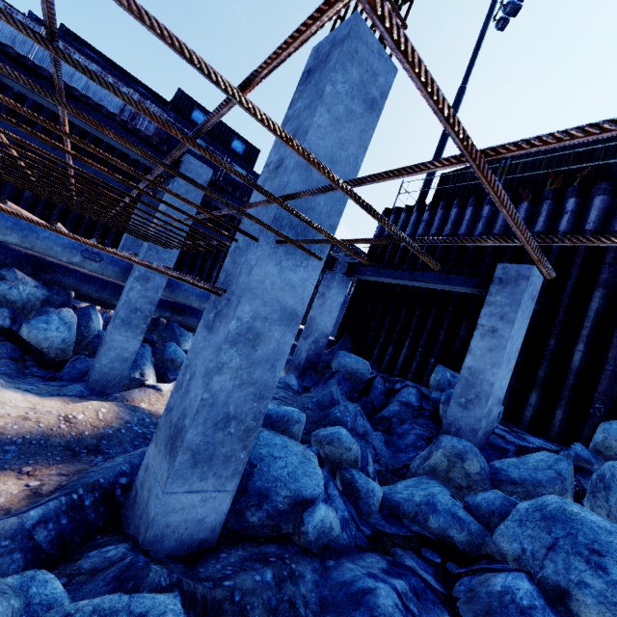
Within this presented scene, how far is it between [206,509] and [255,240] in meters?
2.16

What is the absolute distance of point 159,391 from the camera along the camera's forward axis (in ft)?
21.2

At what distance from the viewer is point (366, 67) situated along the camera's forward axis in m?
2.63

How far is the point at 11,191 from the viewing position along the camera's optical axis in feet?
38.9

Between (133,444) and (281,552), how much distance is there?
8.45ft

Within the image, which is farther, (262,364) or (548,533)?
(548,533)

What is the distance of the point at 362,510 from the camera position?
3.51 meters

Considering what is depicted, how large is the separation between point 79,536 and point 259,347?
1920mm

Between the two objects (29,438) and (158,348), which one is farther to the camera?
(158,348)

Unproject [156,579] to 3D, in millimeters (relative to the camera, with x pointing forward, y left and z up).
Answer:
(1679, 826, -1477)

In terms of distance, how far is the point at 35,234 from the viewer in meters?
6.76

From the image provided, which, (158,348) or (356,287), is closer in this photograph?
(158,348)

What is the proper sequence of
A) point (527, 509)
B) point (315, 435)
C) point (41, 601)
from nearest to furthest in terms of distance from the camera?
point (41, 601) → point (527, 509) → point (315, 435)

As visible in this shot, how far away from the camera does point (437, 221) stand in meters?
10.3

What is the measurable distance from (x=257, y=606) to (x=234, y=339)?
174 centimetres

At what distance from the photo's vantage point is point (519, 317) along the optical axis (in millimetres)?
5508

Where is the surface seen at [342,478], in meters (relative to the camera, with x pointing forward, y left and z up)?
(3.78, -0.42, -2.09)

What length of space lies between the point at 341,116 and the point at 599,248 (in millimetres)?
7726

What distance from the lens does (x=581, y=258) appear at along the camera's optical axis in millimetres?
7066

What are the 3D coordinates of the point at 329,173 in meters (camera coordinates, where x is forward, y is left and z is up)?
(1.03, -0.07, 0.45)

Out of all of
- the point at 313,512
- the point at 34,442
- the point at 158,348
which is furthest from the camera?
the point at 158,348

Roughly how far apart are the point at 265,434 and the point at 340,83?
3495 millimetres

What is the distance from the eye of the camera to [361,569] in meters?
2.46
